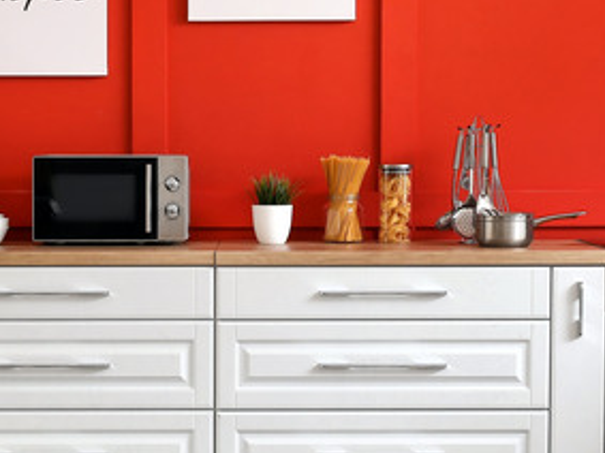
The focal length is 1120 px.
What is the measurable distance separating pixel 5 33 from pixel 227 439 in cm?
140

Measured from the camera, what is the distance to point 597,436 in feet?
9.71

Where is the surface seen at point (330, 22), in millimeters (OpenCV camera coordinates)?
(84, -623, 3391)

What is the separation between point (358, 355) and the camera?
2927 millimetres

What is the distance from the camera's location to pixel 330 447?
2.93 m

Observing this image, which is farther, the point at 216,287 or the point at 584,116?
the point at 584,116

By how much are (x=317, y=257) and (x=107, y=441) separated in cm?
73

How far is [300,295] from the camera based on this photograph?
9.58ft

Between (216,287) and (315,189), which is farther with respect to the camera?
(315,189)

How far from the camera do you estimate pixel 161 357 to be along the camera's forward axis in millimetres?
2908

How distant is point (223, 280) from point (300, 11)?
3.08ft

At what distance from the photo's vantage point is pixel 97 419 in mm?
2909

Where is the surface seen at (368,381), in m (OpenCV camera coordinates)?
(0.17, 0.40, 2.93)

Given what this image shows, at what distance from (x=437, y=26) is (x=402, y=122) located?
31 cm

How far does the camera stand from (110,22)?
3371mm

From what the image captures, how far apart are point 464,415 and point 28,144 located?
5.01 feet

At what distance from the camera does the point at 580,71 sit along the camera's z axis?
135 inches

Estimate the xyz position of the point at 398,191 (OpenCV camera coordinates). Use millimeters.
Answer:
(279, -104, 3264)

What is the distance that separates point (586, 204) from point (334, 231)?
2.62 feet

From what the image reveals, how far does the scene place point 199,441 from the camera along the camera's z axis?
292 cm
